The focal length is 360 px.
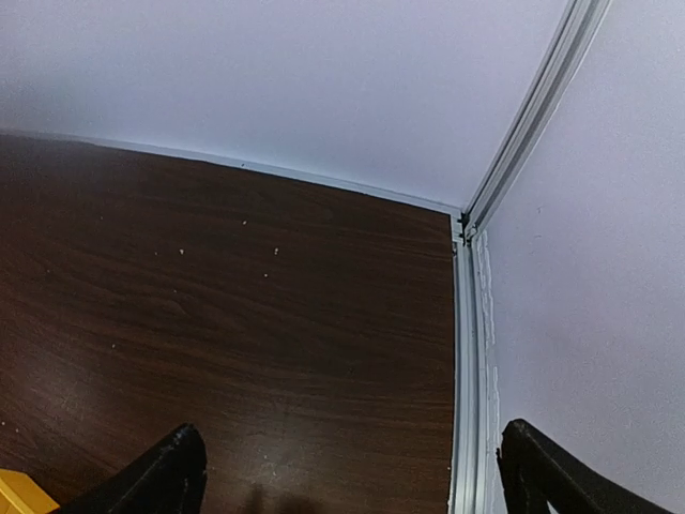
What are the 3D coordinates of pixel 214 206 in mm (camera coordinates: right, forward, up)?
(-172, 447, 63)

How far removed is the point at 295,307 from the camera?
14.93 inches

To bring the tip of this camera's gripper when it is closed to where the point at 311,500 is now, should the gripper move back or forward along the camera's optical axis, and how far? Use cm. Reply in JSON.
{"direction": "forward", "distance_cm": 17.1}

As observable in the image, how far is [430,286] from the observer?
0.426 metres

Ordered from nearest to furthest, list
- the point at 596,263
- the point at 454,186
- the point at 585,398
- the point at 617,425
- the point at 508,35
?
the point at 617,425, the point at 585,398, the point at 596,263, the point at 508,35, the point at 454,186

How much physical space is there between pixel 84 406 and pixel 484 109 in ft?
1.822

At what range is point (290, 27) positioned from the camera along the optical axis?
36.2 centimetres

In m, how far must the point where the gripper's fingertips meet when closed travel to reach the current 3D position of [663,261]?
0.236

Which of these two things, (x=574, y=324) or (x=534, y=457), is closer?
(x=534, y=457)

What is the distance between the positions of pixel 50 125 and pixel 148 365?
0.537 m

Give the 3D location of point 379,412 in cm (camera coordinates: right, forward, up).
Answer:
(3.0, 32.3, -15.0)

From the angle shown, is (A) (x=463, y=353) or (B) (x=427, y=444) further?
(A) (x=463, y=353)

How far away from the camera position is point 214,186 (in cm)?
46.7

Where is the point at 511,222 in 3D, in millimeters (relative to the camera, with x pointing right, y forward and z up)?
(211, 436, 42)

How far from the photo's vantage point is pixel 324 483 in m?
0.275

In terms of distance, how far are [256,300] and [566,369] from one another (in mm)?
310

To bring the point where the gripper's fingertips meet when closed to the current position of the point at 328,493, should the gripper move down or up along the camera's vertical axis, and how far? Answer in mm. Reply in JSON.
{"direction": "down", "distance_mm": 153}

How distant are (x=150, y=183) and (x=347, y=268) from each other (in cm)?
30.1

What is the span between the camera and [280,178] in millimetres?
497

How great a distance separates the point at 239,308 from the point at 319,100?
10.75 inches

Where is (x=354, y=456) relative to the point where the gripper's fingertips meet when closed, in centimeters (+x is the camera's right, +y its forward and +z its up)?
(0.5, 20.2, -12.8)

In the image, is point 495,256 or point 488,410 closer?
point 488,410

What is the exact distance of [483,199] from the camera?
1.625 feet

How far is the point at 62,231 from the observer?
1.240 ft

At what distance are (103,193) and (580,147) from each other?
1.949ft

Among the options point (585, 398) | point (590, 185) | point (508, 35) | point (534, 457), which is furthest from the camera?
point (508, 35)

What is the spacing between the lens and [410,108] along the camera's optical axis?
425 millimetres
